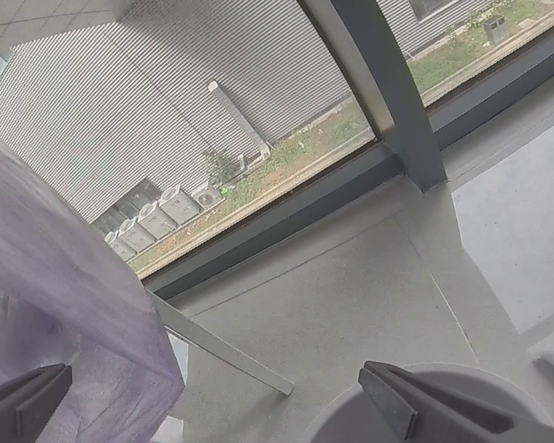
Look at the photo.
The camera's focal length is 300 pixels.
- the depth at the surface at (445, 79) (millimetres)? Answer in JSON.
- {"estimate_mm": 650}
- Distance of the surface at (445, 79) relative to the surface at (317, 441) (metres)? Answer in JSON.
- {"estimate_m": 0.753}
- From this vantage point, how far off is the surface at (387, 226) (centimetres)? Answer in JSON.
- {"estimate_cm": 63.8}
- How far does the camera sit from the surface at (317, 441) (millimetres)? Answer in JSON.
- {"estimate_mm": 240}
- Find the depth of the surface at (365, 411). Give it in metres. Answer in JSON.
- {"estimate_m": 0.259}
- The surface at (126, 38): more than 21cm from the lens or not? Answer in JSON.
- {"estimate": true}
